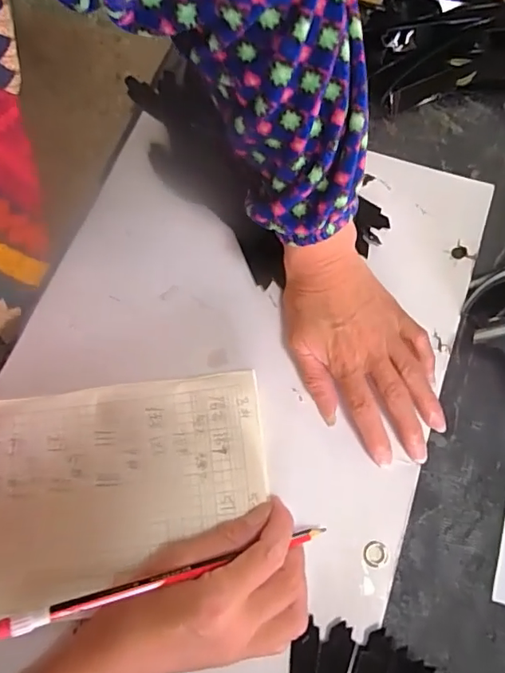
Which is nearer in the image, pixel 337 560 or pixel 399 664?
pixel 399 664

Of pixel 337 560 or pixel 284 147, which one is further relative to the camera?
pixel 337 560

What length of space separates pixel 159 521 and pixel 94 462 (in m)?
0.063

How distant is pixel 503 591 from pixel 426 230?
0.273 m

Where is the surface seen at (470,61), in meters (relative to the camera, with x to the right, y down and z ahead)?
(0.200, -0.249, 0.437)

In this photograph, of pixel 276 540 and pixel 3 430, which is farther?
pixel 3 430

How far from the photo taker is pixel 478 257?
39.0 centimetres

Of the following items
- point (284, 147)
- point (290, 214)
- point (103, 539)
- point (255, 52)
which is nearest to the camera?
point (255, 52)

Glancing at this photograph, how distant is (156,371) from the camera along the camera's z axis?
384 millimetres

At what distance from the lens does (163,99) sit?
44.4 centimetres

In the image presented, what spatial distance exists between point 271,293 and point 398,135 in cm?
18.9

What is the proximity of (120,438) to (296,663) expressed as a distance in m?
0.186

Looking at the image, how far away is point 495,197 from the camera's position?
1.355 feet

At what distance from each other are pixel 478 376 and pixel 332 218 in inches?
6.65

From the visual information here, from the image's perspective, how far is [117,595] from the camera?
0.913 ft

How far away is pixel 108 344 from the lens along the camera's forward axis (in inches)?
15.61

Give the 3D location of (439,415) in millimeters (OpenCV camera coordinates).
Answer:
(139, 58, 353)

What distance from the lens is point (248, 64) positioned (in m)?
0.241

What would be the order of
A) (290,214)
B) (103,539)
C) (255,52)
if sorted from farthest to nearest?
(103,539) → (290,214) → (255,52)

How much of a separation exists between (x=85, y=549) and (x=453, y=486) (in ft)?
0.836

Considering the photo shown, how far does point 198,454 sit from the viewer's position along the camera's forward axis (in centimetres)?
35.1

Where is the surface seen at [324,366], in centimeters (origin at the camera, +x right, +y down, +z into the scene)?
(5.5, 2.2, 35.6)

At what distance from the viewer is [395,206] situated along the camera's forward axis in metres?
0.416
